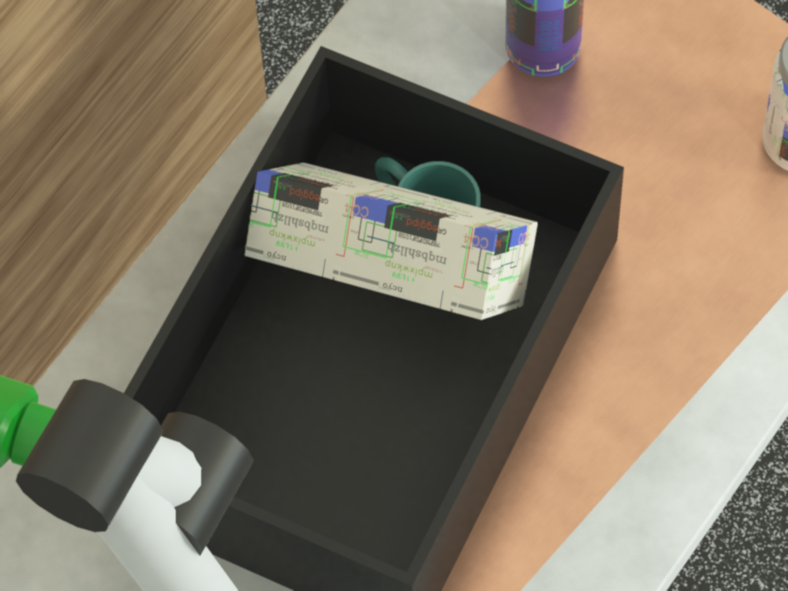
camera distance: the point at x=683, y=365 less than the point at x=174, y=459?
No

How far is the box seen at x=391, y=239 from where the picture was taken? Reply in plain English.
The distance between the lens and the box seen at x=391, y=239 is 2.29 m.

how far away is the point at x=133, y=390 from the point at x=683, y=365
Reply in plain English.
The 3D distance between the point at x=683, y=365 and the point at x=133, y=390 comes to 0.44 m.

Straight-line distance, the point at x=522, y=155 to the box seen at x=391, y=239? Reply in plain English.
Straight-line distance, the point at x=522, y=155 to the box seen at x=391, y=239: 0.15 m.

Where along the depth axis is the point at x=522, y=155, counting from the camera? Reply in plain English.
From the lens, the point at x=522, y=155 is about 2.38 m away.

Estimate the camera's range to the point at x=408, y=329. Reply in plain English.
The point at x=408, y=329 has a depth from the camera of 2.41 m.

